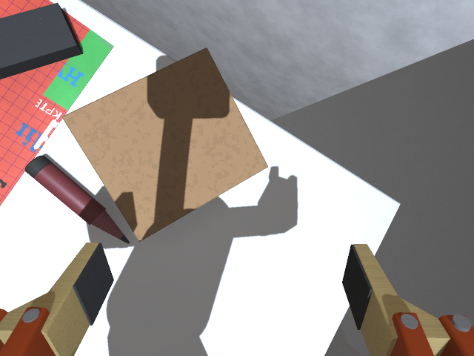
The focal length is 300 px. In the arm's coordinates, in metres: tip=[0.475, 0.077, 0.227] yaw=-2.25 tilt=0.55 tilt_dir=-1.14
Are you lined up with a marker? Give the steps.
Marker: pixel (72, 195)
Spot straight below the gripper: (193, 206)
Gap right in the picture: about -0.100 m
Gap up in the picture: about 0.016 m
Picture right, in the arm's axes = (cos(yaw), sin(yaw)) = (cos(-2.25), sin(-2.25)) = (-0.628, -0.778)
Picture up, in the arm's axes = (-sin(yaw), cos(yaw)) = (0.778, -0.628)
Move = gap right * picture right + gap up * picture up = -0.100 * (-0.628, -0.778) + 0.016 * (0.778, -0.628) = (0.075, 0.068) m
New position = tip + move = (0.475, 0.077) + (0.075, 0.068) = (0.550, 0.145) m
Distance to move = sqrt(0.075^2 + 0.068^2) = 0.101 m
Lined up (within 0.02 m)? 0.101 >= 0.02, so no
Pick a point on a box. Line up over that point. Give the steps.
Box: pixel (167, 142)
Spot straight below the gripper: (193, 206)
Gap right in the picture: about -0.024 m
Gap up in the picture: about 0.057 m
Picture right, in the arm's axes = (cos(yaw), sin(yaw)) = (cos(-2.25), sin(-2.25)) = (-0.628, -0.778)
Picture up, in the arm's axes = (-sin(yaw), cos(yaw)) = (0.778, -0.628)
Move = gap right * picture right + gap up * picture up = -0.024 * (-0.628, -0.778) + 0.057 * (0.778, -0.628) = (0.059, -0.017) m
New position = tip + move = (0.475, 0.077) + (0.059, -0.017) = (0.534, 0.060) m
Distance to move = sqrt(0.059^2 + (-0.017)^2) = 0.061 m
Already lined up (within 0.02 m)? 0.061 >= 0.02, so no
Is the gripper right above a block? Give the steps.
Block: pixel (35, 40)
Spot straight below the gripper: (193, 206)
Gap right in the picture: about -0.122 m
Gap up in the picture: about 0.138 m
Picture right, in the arm's axes = (cos(yaw), sin(yaw)) = (cos(-2.25), sin(-2.25)) = (-0.628, -0.778)
Picture up, in the arm's axes = (-sin(yaw), cos(yaw)) = (0.778, -0.628)
Move = gap right * picture right + gap up * picture up = -0.122 * (-0.628, -0.778) + 0.138 * (0.778, -0.628) = (0.184, 0.008) m
New position = tip + move = (0.475, 0.077) + (0.184, 0.008) = (0.659, 0.085) m
Distance to move = sqrt(0.184^2 + 0.008^2) = 0.184 m
Lined up (within 0.02 m)? 0.184 >= 0.02, so no
